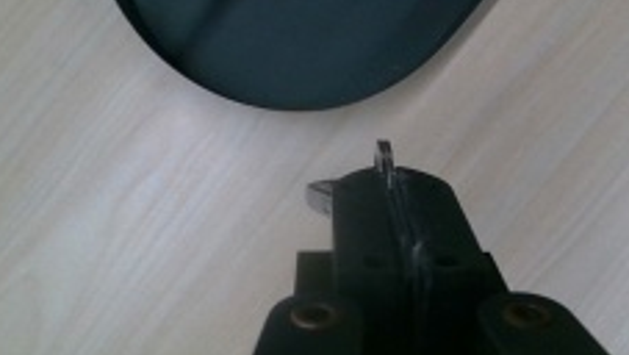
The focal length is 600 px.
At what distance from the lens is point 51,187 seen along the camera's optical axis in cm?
25.8

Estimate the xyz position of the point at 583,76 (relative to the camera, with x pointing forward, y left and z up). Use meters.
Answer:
(0.252, -0.114, 0.043)

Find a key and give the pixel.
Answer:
(383, 156)

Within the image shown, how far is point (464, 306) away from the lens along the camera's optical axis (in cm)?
8.0

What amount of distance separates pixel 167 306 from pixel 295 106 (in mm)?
102

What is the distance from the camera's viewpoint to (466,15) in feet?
0.81

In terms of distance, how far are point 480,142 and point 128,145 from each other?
149 millimetres

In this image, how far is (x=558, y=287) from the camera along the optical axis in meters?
0.26

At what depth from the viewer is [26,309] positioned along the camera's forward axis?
0.858 ft

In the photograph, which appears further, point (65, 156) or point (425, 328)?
point (65, 156)

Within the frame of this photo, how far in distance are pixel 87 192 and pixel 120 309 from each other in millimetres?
52

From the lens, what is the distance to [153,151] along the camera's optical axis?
25.6 centimetres

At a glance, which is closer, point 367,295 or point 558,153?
point 367,295

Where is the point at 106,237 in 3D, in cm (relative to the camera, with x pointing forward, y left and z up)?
(25.9, 8.9, -2.6)

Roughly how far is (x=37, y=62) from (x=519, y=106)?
204 mm

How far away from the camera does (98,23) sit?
25.3 centimetres

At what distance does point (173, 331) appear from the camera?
0.858 feet
